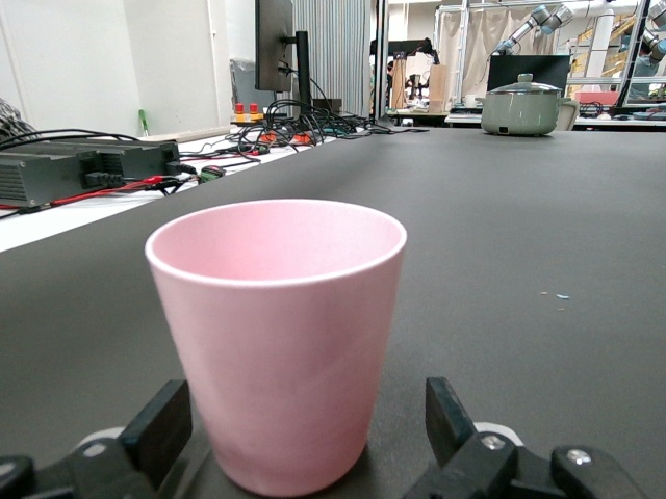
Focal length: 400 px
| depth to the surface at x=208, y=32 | 93.5 in |
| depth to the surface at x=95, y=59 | 91.1 in |
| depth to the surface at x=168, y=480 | 5.3 in |
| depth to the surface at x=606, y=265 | 12.0 in |
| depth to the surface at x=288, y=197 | 20.3 in |
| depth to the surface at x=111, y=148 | 22.8 in |
